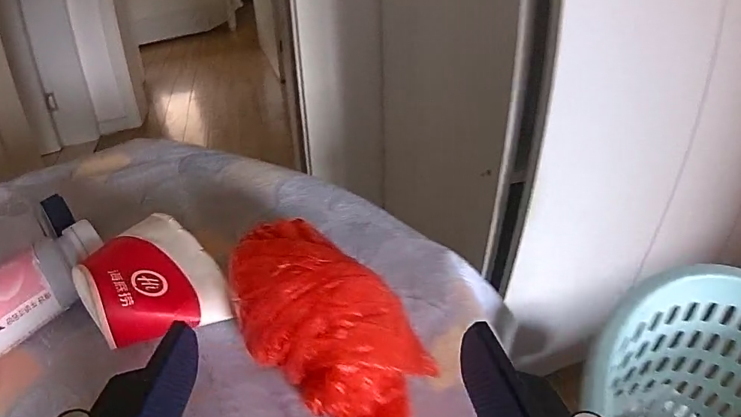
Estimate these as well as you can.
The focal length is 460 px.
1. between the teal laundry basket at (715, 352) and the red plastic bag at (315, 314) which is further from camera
the teal laundry basket
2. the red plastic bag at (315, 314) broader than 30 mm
yes
